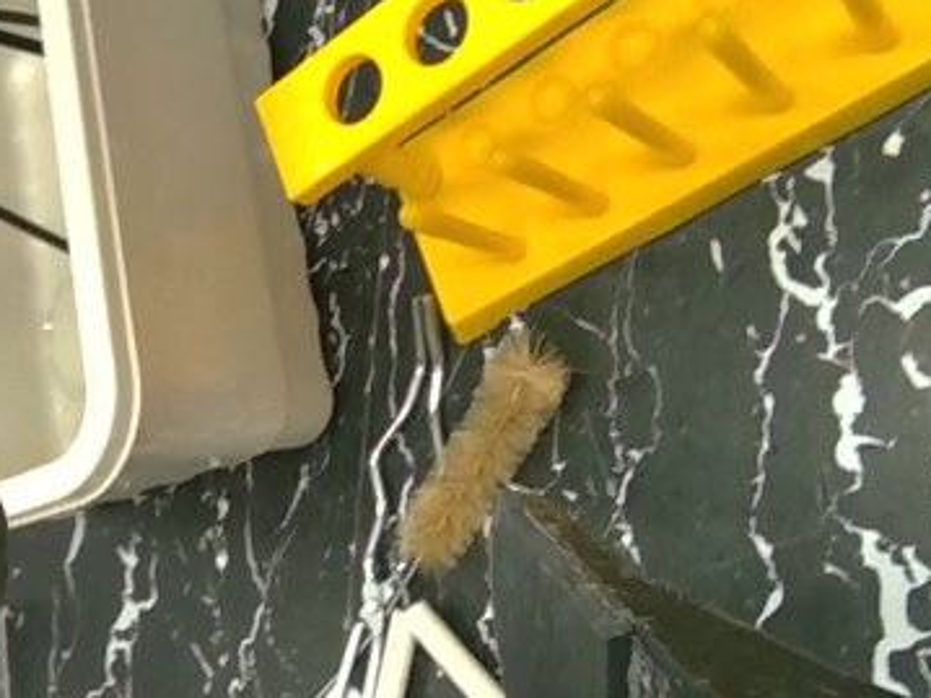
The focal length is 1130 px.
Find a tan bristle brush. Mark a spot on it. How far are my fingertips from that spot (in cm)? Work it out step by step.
Where the fingertips would meet: pixel (240, 516), depth ≈ 14.9 cm
Tan bristle brush: pixel (522, 372), depth ≈ 37.4 cm
Ahead = object depth - fingertip depth = 37.4 - 14.9 = 22.5 cm
Right of the fingertips ≈ 8.2 cm
Down from the fingertips ≈ -2.1 cm
Distance = sqrt(ahead^2 + right^2 + down^2) = sqrt(22.5^2 + 8.2^2 + (-2.1)^2) = 24.0 cm
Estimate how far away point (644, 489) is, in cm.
37.1
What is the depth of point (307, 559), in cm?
45.5
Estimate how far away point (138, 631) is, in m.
0.511
